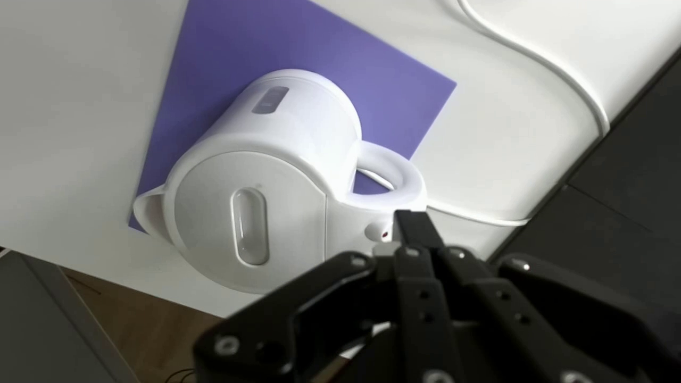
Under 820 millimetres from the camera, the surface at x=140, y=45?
Yes.
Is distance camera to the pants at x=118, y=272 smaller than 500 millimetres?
I don't see the pants anywhere in the frame.
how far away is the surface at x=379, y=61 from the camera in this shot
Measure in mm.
Approx. 370 millimetres.
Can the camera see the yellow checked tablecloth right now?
No.
